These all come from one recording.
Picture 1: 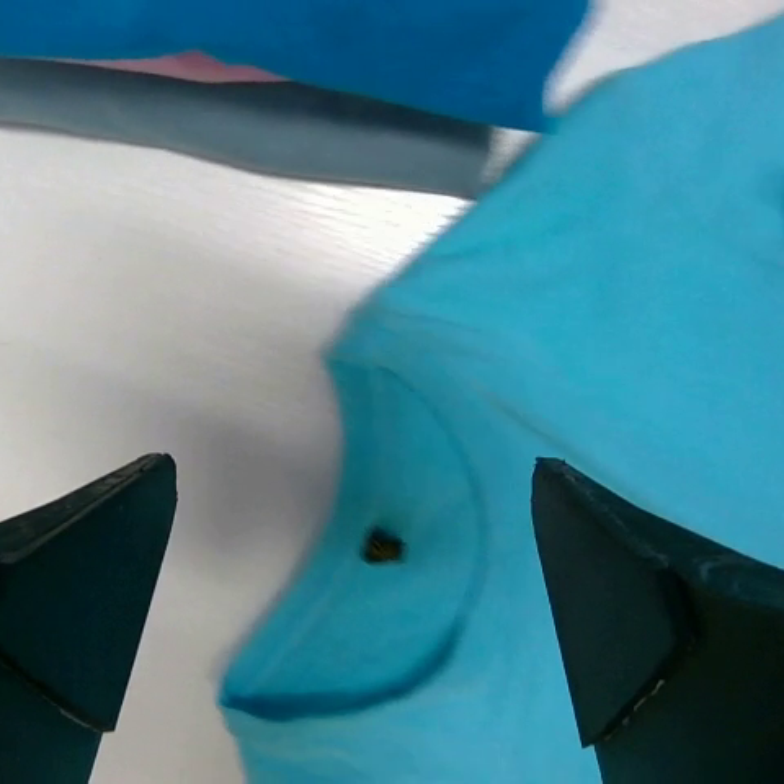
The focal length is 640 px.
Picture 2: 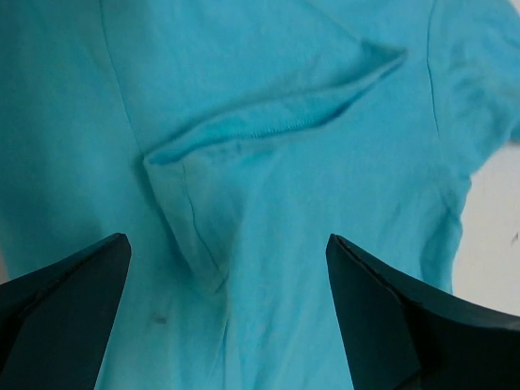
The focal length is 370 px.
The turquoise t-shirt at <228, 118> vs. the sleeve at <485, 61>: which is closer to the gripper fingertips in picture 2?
The turquoise t-shirt.
